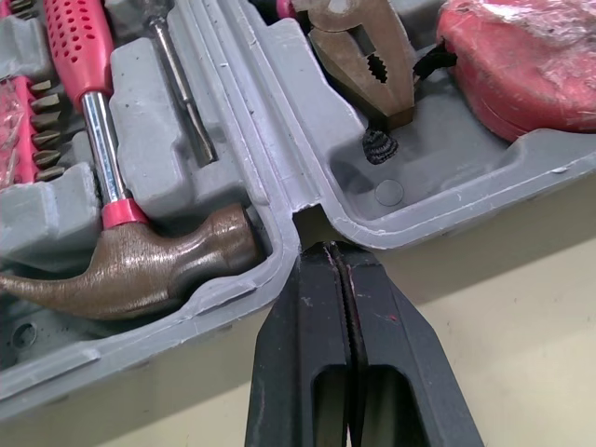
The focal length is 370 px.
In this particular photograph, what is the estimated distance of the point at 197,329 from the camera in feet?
0.293

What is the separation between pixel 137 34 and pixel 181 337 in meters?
0.109

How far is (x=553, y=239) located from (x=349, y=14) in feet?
0.294

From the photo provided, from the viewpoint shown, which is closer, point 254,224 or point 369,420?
point 369,420

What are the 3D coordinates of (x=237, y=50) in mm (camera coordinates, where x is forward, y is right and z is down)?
(112, -19, -53)

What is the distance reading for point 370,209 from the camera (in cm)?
10.5

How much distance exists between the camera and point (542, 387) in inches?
3.67

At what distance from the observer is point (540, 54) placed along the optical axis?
90 millimetres

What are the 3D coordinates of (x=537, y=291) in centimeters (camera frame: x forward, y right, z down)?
(10.0, 6.6, 1.9)

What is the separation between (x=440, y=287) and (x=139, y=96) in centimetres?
10.9

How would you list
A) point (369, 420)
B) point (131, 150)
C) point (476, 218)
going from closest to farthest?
point (369, 420) → point (476, 218) → point (131, 150)

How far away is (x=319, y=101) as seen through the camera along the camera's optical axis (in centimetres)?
10.5

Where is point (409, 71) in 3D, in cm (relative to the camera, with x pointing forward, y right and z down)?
(10.3, 3.2, -4.3)

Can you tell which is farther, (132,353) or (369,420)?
(132,353)

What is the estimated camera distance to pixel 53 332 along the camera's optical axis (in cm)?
11.3

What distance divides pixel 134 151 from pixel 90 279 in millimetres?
40

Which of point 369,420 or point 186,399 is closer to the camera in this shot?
point 369,420

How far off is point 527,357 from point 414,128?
0.071 m

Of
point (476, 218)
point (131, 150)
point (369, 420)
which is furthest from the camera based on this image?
point (131, 150)

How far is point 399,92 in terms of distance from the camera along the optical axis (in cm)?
10.1

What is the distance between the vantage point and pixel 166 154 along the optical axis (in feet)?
0.352

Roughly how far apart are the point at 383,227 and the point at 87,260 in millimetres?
88

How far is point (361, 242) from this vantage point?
0.288ft
